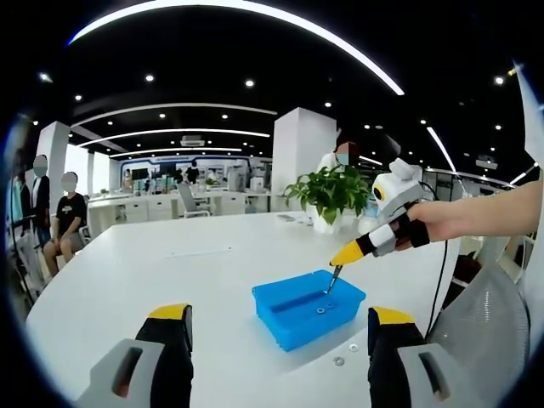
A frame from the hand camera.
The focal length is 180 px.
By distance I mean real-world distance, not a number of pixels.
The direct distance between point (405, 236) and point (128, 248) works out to 0.83 meters.
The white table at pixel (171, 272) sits 0.40 meters from the camera.
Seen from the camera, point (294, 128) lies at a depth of 3.08 meters.
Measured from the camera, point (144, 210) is 2.06 meters away.
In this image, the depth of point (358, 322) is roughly 0.27 meters.
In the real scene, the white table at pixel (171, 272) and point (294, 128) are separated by 3.33 meters, point to point.
